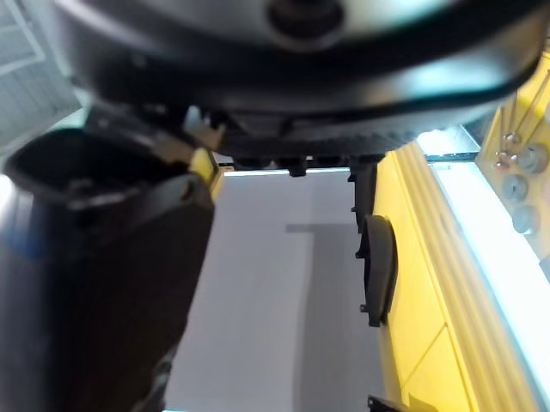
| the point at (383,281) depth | 0.464 m |
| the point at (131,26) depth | 0.042 m |
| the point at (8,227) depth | 0.042 m |
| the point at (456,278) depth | 0.258 m |
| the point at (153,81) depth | 0.049 m |
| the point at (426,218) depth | 0.308 m |
